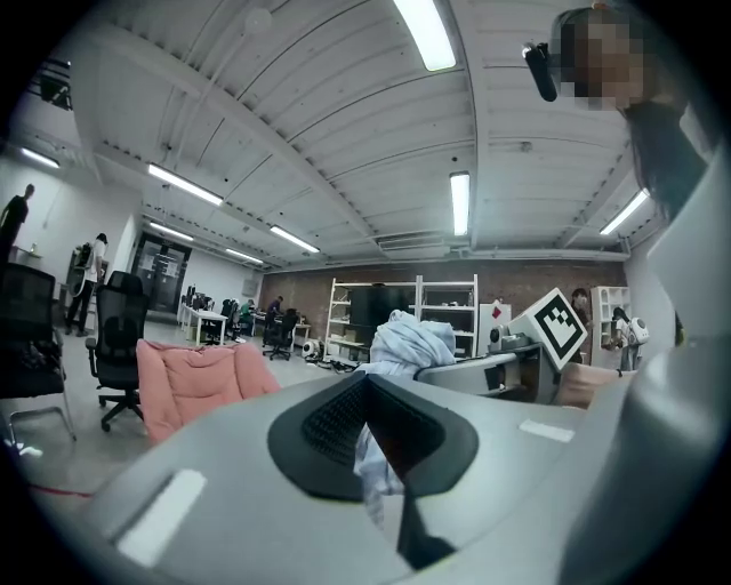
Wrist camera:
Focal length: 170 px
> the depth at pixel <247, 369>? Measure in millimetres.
~791 mm
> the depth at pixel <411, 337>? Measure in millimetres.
~168 mm
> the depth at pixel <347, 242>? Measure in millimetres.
~4043 mm
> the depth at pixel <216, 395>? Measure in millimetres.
~612 mm
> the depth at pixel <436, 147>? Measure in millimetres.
~1504 mm
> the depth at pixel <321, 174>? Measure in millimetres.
~2103 mm
